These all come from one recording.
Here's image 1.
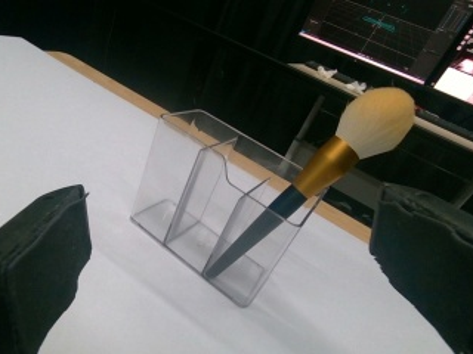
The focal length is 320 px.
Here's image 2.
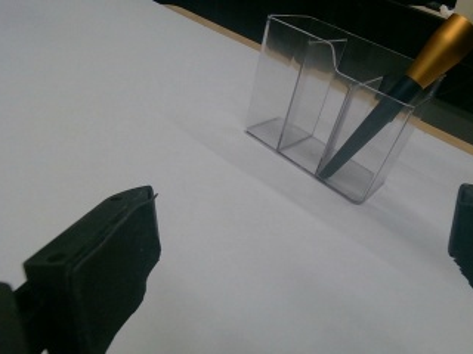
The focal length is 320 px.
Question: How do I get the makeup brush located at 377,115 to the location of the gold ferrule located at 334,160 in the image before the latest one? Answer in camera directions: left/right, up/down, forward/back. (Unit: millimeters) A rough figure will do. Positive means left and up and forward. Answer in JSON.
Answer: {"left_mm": 22, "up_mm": -28, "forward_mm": 16}

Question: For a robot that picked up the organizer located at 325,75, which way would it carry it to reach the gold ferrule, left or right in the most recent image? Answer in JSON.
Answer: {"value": "right"}

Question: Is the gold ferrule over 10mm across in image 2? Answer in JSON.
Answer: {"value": true}

